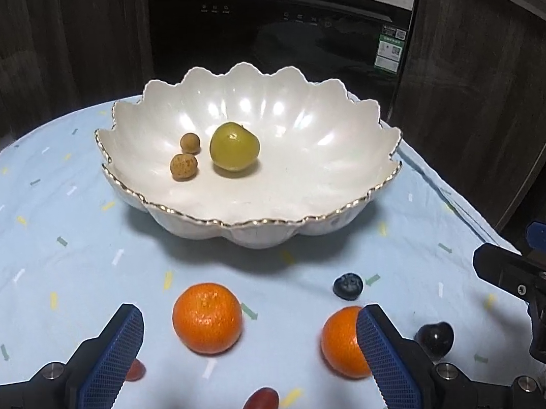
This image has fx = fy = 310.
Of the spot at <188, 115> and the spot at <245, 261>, the spot at <245, 261> is lower.
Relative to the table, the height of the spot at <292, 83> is 2.1 in.
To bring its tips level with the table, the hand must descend 3.0 in.
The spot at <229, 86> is 1.7 in above the table.
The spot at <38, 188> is 0.0 in above the table.
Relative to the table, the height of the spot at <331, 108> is 1.6 in.
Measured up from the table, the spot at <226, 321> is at 1.0 in.
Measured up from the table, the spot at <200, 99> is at 1.3 in.
